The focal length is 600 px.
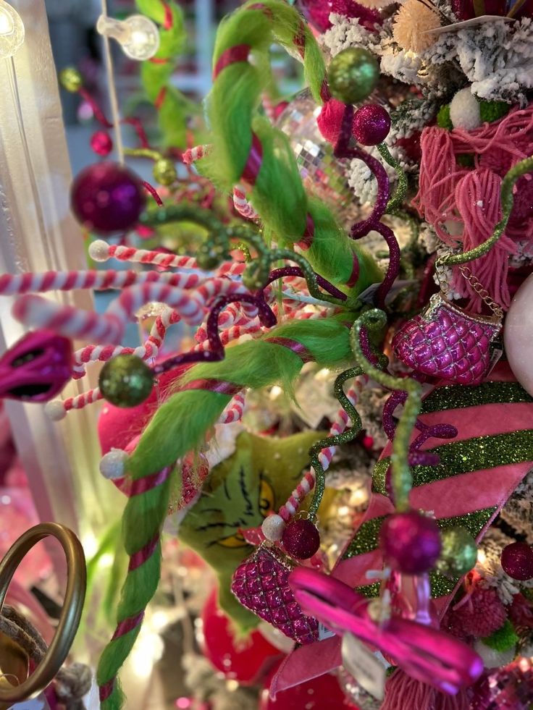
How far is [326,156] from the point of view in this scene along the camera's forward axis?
64 cm

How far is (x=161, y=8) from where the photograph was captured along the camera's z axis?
835 mm

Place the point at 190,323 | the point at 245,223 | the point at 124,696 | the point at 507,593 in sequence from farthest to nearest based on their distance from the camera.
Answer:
the point at 245,223 → the point at 507,593 → the point at 124,696 → the point at 190,323

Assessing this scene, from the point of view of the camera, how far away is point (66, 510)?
797 mm

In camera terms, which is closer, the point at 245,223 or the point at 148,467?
the point at 148,467

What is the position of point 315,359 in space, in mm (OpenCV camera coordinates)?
(42, 4, 519)

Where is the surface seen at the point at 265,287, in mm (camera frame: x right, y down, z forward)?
(-1, -59, 527)

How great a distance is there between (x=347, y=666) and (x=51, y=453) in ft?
1.61

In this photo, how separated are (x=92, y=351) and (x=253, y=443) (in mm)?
246

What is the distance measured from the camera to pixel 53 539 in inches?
32.5

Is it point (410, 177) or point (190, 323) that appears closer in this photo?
point (190, 323)

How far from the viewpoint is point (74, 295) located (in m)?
0.71

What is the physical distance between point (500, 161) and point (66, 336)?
1.24ft

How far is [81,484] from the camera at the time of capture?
794 millimetres

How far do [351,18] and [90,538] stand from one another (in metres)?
0.71

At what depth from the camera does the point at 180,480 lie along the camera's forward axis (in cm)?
48

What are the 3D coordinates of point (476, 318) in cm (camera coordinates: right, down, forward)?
(18, -3, 52)

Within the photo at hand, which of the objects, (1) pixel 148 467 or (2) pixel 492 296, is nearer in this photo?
(1) pixel 148 467

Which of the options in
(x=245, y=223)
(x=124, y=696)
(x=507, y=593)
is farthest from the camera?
(x=245, y=223)

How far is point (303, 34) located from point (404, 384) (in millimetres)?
294

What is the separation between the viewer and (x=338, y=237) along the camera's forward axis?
499 millimetres

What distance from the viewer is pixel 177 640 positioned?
1014 mm

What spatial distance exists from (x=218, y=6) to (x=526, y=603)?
6.90 feet
